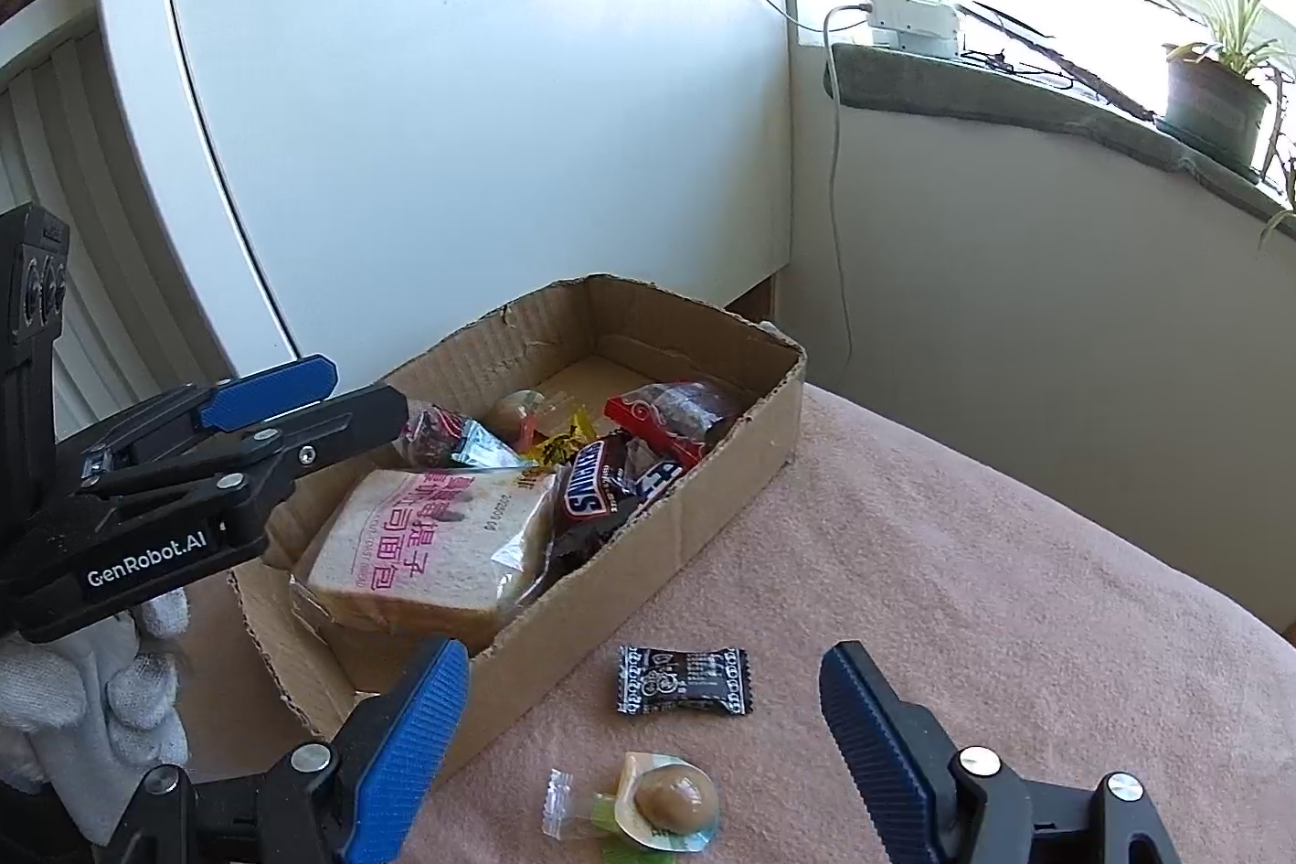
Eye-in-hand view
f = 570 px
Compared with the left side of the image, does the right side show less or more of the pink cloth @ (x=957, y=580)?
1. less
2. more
2
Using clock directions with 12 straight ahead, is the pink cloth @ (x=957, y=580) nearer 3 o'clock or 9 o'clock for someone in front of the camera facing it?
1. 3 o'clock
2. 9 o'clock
2
